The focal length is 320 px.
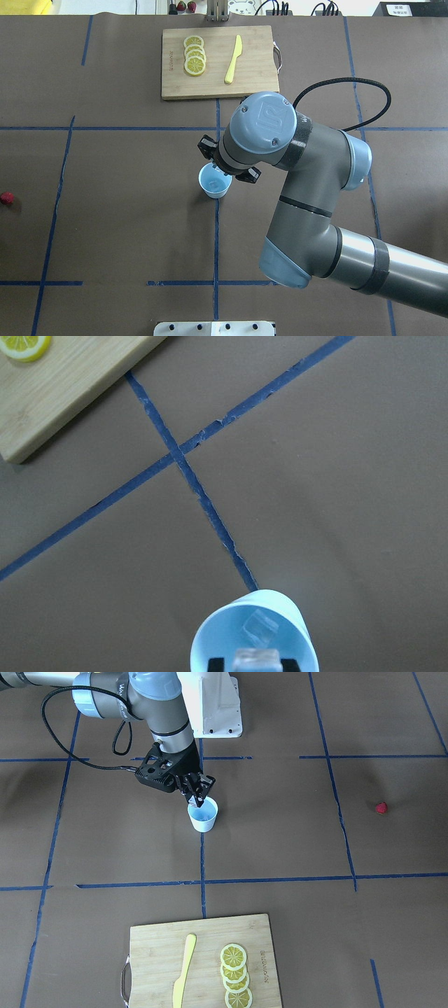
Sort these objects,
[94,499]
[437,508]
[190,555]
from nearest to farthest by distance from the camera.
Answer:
[437,508] < [190,555] < [94,499]

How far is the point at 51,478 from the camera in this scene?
33.2cm

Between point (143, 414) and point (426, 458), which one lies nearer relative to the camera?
point (426, 458)

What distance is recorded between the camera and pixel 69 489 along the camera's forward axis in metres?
0.33

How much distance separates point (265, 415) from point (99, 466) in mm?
168

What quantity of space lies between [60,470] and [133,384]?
0.376 ft

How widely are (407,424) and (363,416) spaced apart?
0.03 m

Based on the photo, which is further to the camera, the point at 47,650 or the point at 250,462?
the point at 47,650

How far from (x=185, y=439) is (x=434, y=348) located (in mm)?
214

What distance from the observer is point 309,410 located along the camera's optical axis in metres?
0.27

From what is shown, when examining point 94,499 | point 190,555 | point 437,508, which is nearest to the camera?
point 437,508

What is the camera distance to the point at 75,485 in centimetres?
32.4

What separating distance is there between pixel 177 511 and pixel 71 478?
118 millimetres

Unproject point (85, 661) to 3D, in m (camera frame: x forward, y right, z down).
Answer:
(0.314, -0.135, 0.155)

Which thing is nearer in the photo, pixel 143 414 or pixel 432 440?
pixel 432 440

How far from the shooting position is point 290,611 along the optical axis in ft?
0.72

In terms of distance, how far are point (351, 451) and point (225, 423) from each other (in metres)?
0.11

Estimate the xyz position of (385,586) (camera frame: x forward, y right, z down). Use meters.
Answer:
(0.252, 0.125, 0.065)

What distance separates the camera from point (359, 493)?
259 millimetres

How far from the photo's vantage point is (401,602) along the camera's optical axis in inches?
9.78

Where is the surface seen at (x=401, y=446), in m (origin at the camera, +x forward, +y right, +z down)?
(0.253, 0.137, -0.044)

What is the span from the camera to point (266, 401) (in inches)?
11.03

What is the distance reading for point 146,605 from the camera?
30.1cm
